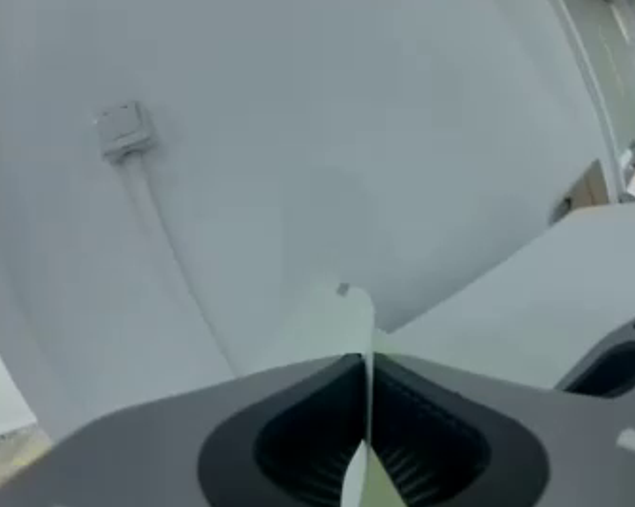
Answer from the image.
1. Can you see the white wall? (yes/no)
Yes.
2. From the camera's point of view, is the point at (491, 130) more than 50 centimeters away? (yes/no)
Yes.
3. In three-dimensional space, how far apart are the point at (185, 107) and the point at (343, 236)?
37.4 centimeters.
